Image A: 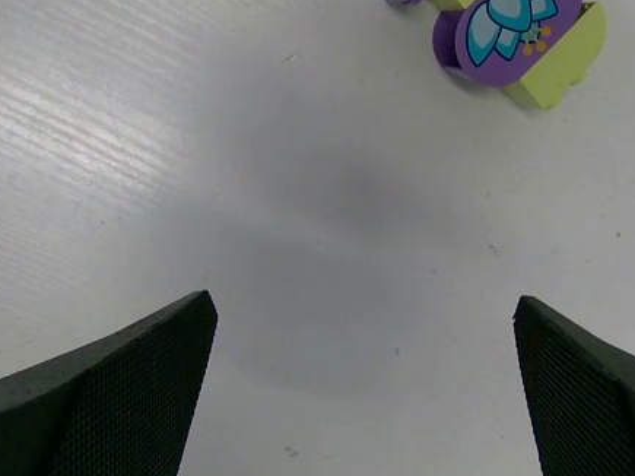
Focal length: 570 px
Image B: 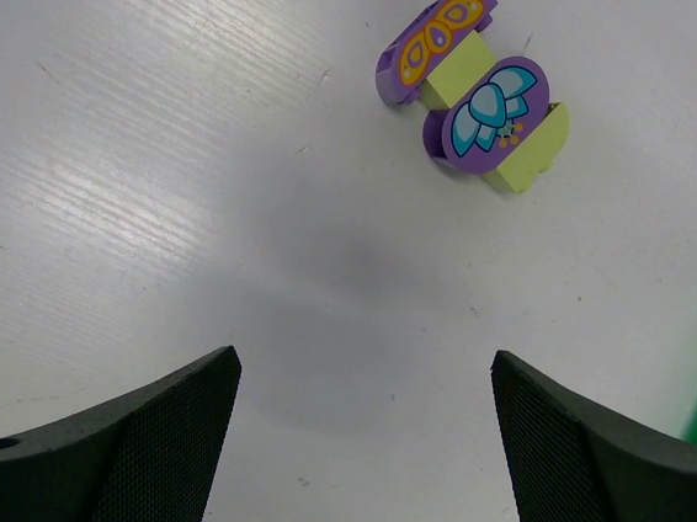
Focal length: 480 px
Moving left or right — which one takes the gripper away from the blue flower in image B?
Left
